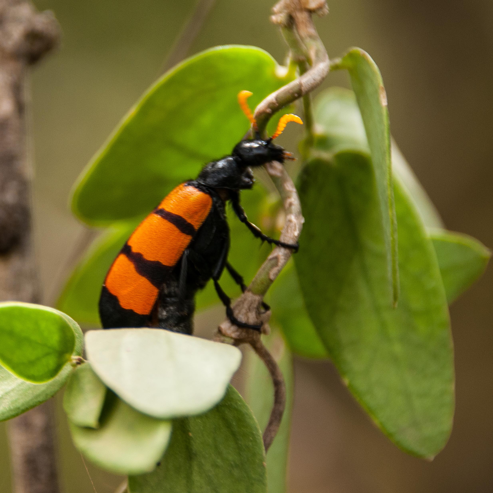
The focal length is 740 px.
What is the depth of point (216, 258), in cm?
8.3
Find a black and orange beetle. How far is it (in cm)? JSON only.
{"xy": [188, 242], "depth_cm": 8.1}
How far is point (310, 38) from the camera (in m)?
0.07
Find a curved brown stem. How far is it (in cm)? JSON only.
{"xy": [277, 392], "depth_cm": 6.6}
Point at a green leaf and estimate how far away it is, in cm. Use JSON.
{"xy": [364, 311], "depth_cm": 6.8}
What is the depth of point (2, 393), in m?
0.06
